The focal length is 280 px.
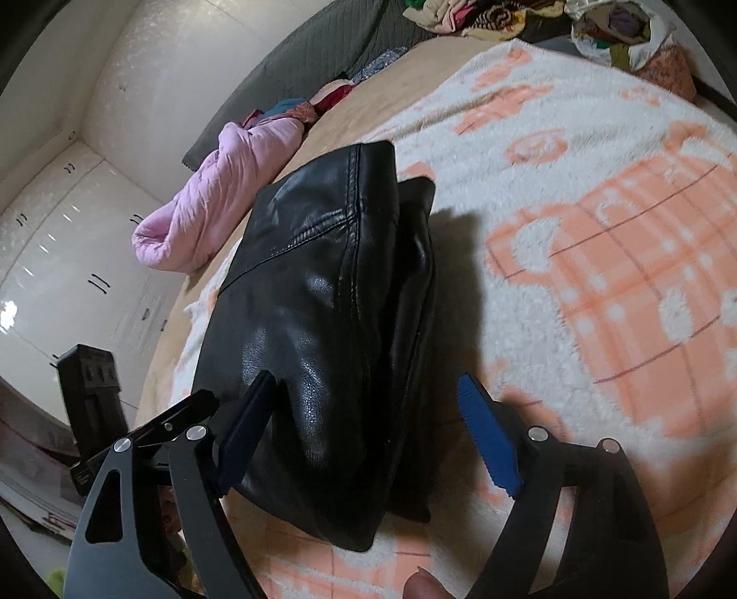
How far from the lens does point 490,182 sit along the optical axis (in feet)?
0.699

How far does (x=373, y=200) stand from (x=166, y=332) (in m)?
1.437

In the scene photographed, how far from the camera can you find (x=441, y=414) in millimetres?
146

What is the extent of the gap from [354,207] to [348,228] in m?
0.015

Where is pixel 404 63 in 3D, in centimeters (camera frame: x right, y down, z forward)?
(16.9, -105.5, 90.6)

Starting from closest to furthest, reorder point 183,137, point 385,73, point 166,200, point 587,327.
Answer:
point 587,327, point 385,73, point 183,137, point 166,200

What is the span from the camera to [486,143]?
244mm

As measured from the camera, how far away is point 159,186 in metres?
2.132

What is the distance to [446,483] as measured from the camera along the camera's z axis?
0.121m

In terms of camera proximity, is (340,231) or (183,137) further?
(183,137)

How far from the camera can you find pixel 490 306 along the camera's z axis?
160 mm

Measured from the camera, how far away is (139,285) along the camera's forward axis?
1.911m

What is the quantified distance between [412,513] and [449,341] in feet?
0.348

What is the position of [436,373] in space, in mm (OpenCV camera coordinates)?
(43, 43, 162)

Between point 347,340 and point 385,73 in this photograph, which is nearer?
point 347,340

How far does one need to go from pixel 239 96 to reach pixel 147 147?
117.5 centimetres

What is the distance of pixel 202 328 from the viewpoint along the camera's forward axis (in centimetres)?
58.8

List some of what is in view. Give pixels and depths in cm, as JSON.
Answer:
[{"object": "blanket", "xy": [599, 254], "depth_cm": 12.0}, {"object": "pink quilt", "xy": [221, 198], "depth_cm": 94.4}]
